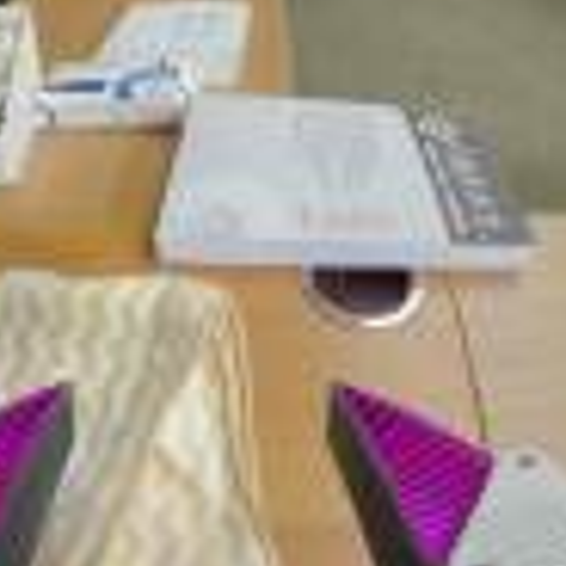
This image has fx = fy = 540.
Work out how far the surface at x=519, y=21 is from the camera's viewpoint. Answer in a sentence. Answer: In camera coordinates, the surface at x=519, y=21 has a depth of 112.6 inches.
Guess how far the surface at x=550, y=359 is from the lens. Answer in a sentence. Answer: From where the picture was taken, the surface at x=550, y=359 is about 13.4 inches away.
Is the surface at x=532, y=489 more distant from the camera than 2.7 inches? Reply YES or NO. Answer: YES
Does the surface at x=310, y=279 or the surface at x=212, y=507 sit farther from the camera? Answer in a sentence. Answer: Checking the surface at x=310, y=279 against the surface at x=212, y=507, the farther from the camera turns out to be the surface at x=310, y=279.
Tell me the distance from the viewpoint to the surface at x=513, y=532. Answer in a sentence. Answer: From the viewpoint of this photo, the surface at x=513, y=532 is 3.3 inches away.
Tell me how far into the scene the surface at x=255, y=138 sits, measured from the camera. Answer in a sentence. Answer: From the lens, the surface at x=255, y=138 is about 18.0 inches away.
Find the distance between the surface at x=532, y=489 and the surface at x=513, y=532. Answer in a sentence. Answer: The Euclidean distance from the surface at x=532, y=489 to the surface at x=513, y=532 measures 0.6 inches.
